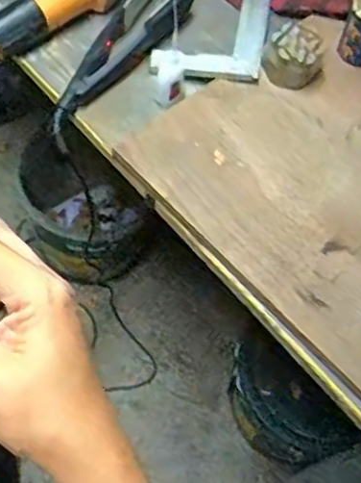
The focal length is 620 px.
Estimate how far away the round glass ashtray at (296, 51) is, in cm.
83.5
